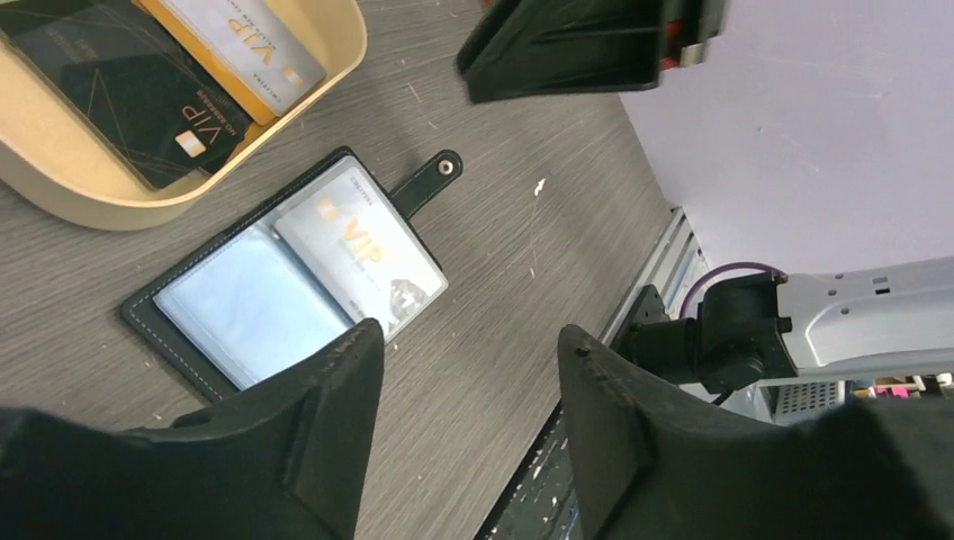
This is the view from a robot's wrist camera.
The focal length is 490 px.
Sliding the dark card at x=117, y=66 over to the silver credit card at x=342, y=227 would move it in the image in this vertical direction: down.
the depth move for the tan tray at x=68, y=191 to reach the silver credit card at x=342, y=227, relative to the camera, is farther
The sideways direction that takes the gripper away from the tan tray at x=68, y=191 is right.
The sideways direction that takes the gripper toward the silver credit card at x=342, y=227 is left.
Toward the dark card at x=117, y=66, the tan tray at x=68, y=191 must move in the image in this vertical direction: up.
Measured against the dark card at x=117, y=66, the silver credit card at x=342, y=227 falls to the right in the image.
